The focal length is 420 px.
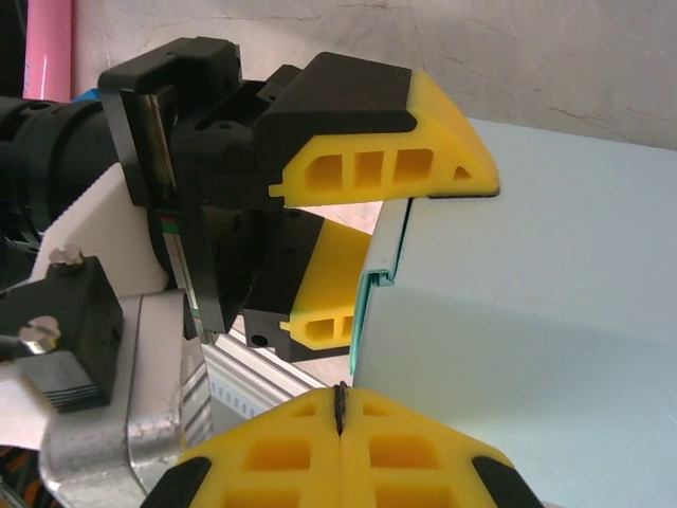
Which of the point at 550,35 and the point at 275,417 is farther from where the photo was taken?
the point at 550,35

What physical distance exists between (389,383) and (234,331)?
0.300 meters

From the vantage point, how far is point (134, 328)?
0.085m

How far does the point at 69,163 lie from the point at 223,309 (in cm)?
6.6

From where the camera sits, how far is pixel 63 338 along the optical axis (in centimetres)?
6.3

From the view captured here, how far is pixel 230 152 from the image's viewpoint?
9.9cm

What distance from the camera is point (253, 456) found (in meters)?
0.069

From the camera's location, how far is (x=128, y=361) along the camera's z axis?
7.8 cm

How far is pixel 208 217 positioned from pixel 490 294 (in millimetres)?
75

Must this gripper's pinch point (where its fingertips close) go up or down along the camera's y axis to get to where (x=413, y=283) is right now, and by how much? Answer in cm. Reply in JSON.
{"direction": "up", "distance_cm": 2.9}

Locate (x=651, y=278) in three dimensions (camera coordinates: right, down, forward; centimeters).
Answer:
(7.3, 0.5, 9.5)

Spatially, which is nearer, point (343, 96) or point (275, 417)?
point (275, 417)

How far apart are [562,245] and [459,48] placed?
12.1 cm

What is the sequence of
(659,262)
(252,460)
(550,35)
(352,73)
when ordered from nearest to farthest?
(252,460), (659,262), (352,73), (550,35)

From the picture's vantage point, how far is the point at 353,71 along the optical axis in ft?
0.397

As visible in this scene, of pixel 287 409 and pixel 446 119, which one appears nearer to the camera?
pixel 287 409

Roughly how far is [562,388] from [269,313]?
0.279 feet

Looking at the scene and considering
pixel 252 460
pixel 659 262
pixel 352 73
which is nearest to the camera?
pixel 252 460

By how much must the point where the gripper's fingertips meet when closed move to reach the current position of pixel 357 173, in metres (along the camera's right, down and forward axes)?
(0.005, -0.056, 0.015)

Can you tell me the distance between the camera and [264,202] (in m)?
0.108

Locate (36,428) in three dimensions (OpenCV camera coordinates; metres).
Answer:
(-0.049, 0.028, 0.067)

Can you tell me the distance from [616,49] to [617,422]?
14.0cm

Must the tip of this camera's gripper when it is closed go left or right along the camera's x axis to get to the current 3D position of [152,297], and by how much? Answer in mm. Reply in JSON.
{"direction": "left", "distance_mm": 42}

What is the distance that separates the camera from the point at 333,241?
0.520 feet

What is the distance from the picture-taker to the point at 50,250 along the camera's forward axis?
85 millimetres

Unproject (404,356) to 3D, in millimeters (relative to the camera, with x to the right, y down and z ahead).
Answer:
(17, 24, 99)

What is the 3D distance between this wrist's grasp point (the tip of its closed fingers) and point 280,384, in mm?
306
